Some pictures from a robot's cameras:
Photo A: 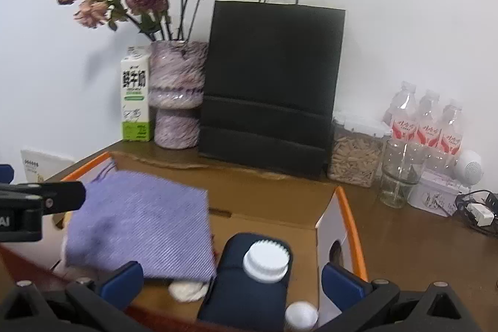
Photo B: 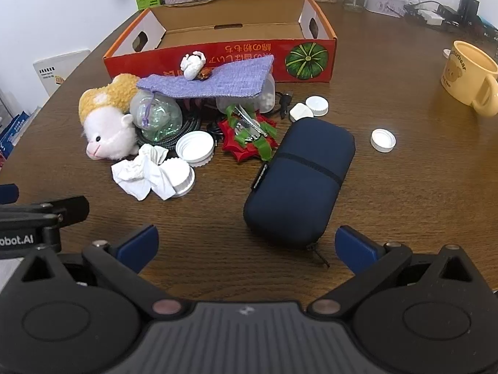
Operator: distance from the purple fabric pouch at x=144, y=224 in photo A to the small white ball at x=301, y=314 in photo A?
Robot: ~159 mm
